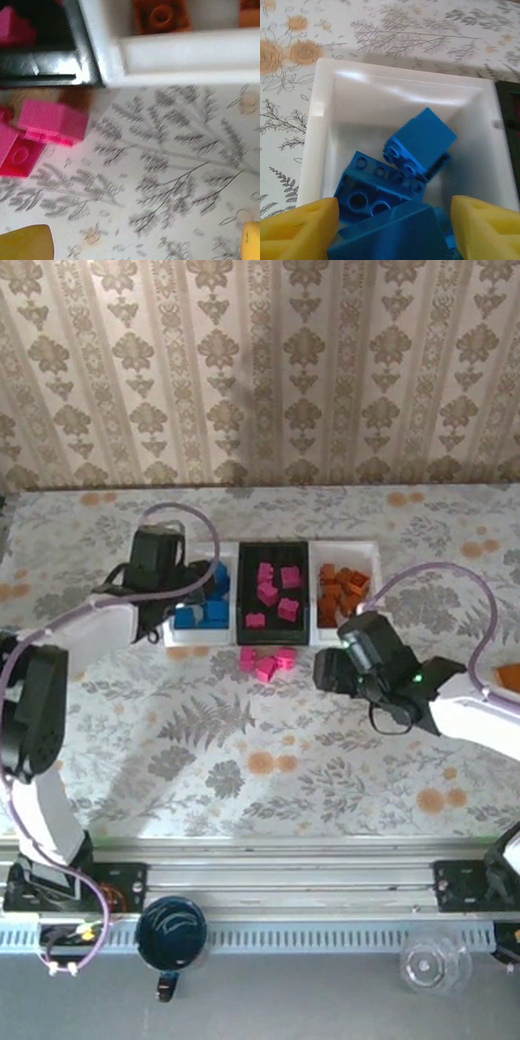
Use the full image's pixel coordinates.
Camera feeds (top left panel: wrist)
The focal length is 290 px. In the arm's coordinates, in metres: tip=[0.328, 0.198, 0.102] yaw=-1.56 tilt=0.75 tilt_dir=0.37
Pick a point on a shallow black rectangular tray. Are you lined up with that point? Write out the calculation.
Shallow black rectangular tray: at (14, 68)
Spot straight below the gripper: (191, 222)
Error right in the picture ≈ -0.101 m
Error up in the picture ≈ 0.096 m
Picture right, in the arm's axes = (cos(yaw), sin(yaw)) = (cos(-1.56), sin(-1.56)) = (0.011, -1.000)
Picture up, in the arm's axes = (-sin(yaw), cos(yaw)) = (1.000, 0.011)
Move = error right · picture right + error up · picture up = -0.101 · (0.011, -1.000) + 0.096 · (1.000, 0.011) = (0.095, 0.102) m
New position = tip + move = (0.328, 0.198) + (0.095, 0.102) = (0.423, 0.300) m
Length of the move = √(0.095² + 0.102²) = 0.139 m
Lined up (within 0.02 m)? 0.139 ≥ 0.02, so no
